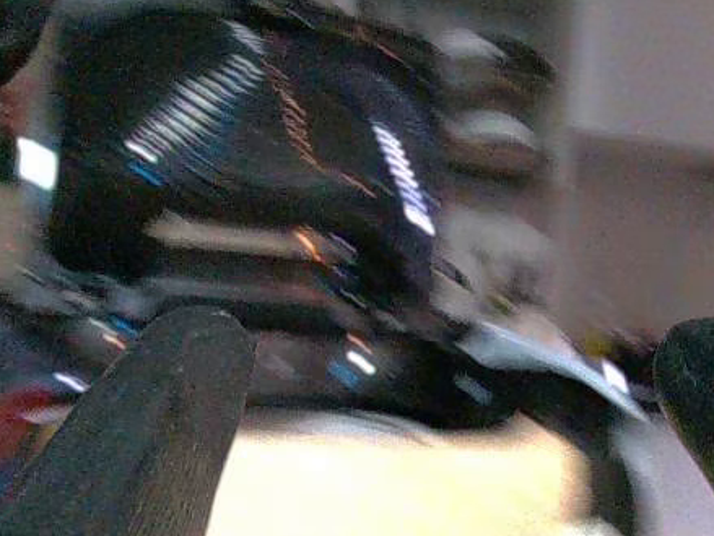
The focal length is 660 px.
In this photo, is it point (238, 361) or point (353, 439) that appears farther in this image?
point (353, 439)

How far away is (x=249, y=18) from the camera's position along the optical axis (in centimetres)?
72.4

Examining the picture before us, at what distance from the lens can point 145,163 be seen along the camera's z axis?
2.229 feet

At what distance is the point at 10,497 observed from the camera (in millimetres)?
61

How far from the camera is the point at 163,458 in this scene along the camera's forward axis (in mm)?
69

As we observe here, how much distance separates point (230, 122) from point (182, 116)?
4.7 cm

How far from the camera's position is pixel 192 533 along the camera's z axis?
7.9 centimetres

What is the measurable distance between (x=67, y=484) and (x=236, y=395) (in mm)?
36

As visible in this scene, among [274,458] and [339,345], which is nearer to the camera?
[274,458]

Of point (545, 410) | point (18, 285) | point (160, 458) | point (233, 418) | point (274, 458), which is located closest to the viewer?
point (160, 458)

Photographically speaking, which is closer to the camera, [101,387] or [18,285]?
[101,387]

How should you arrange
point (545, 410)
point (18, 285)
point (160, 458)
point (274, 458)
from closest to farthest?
point (160, 458), point (274, 458), point (545, 410), point (18, 285)

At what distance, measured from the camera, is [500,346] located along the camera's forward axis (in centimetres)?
59.3

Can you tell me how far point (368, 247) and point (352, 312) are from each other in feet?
0.24

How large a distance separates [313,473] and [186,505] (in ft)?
0.97

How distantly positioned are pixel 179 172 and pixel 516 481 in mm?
461

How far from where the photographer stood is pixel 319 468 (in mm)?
362

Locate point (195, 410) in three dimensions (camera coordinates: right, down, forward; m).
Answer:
(-0.019, 0.017, 0.080)

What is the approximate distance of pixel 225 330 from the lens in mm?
92

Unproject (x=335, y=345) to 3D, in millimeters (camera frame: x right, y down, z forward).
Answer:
(-22, 83, 708)

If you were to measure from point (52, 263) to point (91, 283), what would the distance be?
4.1cm

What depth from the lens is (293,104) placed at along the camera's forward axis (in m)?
0.71

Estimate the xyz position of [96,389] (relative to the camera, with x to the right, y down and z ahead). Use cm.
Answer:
(-2.9, 1.3, 7.4)
